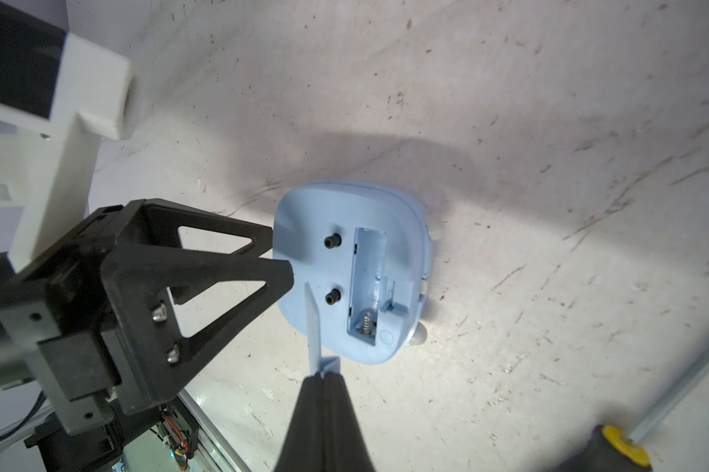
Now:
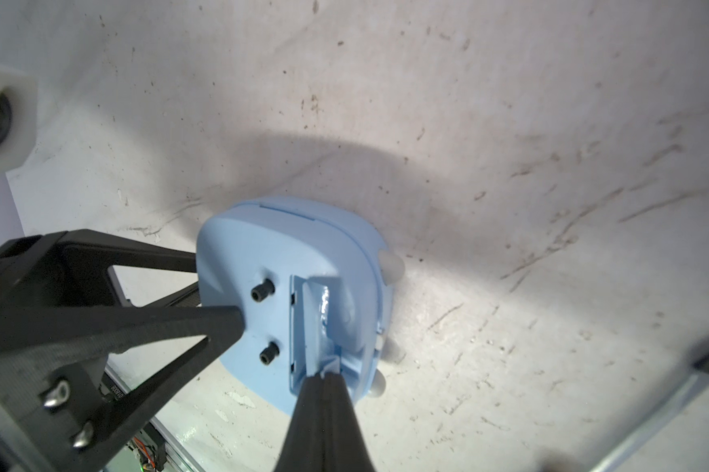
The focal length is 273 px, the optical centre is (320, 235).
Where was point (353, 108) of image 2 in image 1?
[435, 101]
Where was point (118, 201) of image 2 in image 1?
[196, 189]
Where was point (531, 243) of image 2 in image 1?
[591, 207]
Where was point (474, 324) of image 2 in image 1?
[536, 283]
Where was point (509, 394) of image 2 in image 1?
[568, 348]
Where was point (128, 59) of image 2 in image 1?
[231, 67]
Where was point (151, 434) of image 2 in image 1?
[187, 417]
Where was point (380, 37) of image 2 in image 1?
[464, 45]
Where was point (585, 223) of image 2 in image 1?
[640, 187]
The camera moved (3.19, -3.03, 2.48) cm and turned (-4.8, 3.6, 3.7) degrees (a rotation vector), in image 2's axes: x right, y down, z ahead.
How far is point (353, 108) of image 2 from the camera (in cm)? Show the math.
In image 1: (435, 101)
Lens distortion: small, but non-square pixels can throw off triangulation
Depth ≈ 11.1 cm
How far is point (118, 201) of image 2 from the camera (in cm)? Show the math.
In image 1: (196, 189)
Lens distortion: small
Without the rotation = (196, 189) rotated by (4.8, -3.6, -3.7) degrees = (169, 172)
Disparity in x = 169 - 118 = 51 px
Pixels from centre = 169 - 320 = -151 px
Depth = (focal length * move right - pixels from centre * move ahead) / disparity = (273 * 3.19 - (-151) * 2.48) / 51 = (870.87 - (-374.48)) / 51 = 1245.35 / 51 = 24.4 cm
